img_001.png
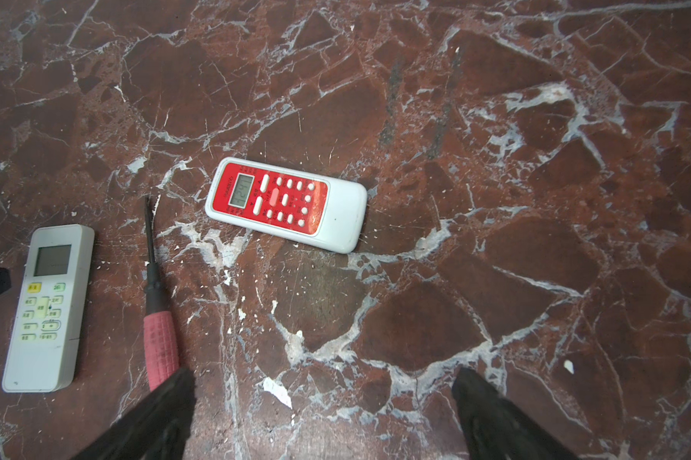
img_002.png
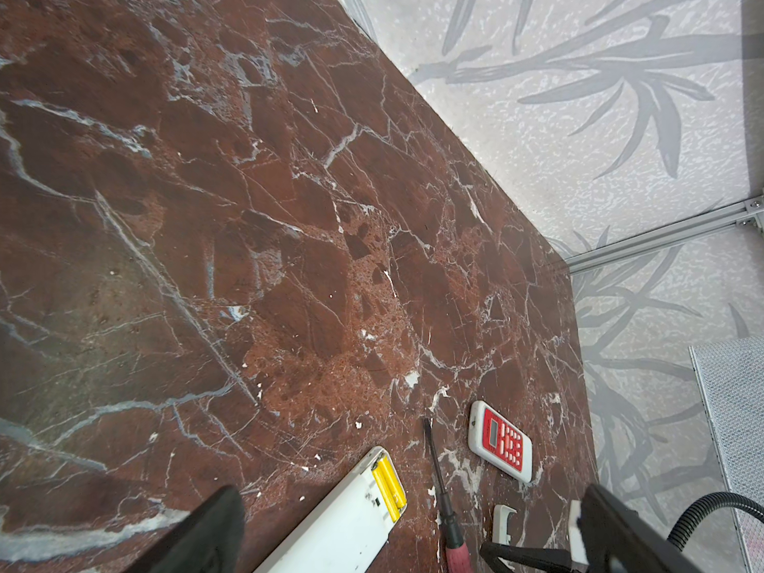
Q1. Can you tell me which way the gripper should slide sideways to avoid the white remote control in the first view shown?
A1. right

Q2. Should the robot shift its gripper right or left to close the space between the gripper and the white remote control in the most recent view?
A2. right

